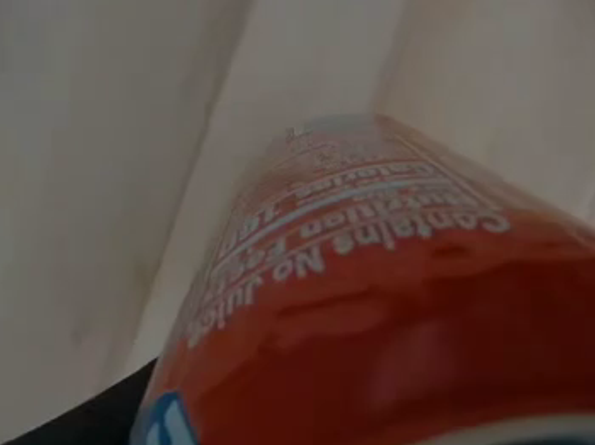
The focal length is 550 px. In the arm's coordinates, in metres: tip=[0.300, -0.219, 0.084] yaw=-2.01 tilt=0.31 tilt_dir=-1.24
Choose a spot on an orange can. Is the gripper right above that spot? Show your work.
Orange can: pixel (442, 338)
Spot straight below the gripper: (394, 371)
Error right in the picture ≈ -0.015 m, ignoring height (the point only appears right of the landing spot because of the viewpoint)
Error up in the picture ≈ 0.022 m
Picture right, in the arm's axes = (cos(yaw), sin(yaw)) = (cos(-2.01), sin(-2.01)) = (-0.425, -0.905)
Picture up, in the arm's axes = (-sin(yaw), cos(yaw)) = (0.905, -0.425)
Move = error right * picture right + error up * picture up = -0.015 * (-0.425, -0.905) + 0.022 * (0.905, -0.425) = (0.026, 0.004) m
Goal = tip + move = (0.300, -0.219) + (0.026, 0.004) = (0.326, -0.215) m
Length of the move = sqrt(0.026^2 + 0.004^2) = 0.026 m
Lined up (within 0.02 m)? 0.026 >= 0.02, so no
